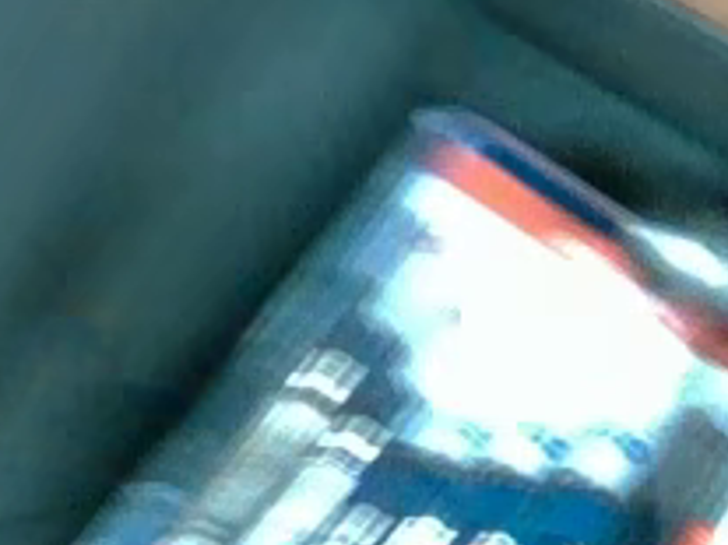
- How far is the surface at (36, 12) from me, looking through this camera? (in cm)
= 24.3
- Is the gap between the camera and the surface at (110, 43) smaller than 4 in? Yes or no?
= No
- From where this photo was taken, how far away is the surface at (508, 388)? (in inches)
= 8.2
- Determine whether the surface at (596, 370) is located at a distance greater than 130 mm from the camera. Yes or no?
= Yes
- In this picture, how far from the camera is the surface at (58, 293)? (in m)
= 0.155
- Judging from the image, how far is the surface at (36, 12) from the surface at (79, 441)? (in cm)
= 10.4
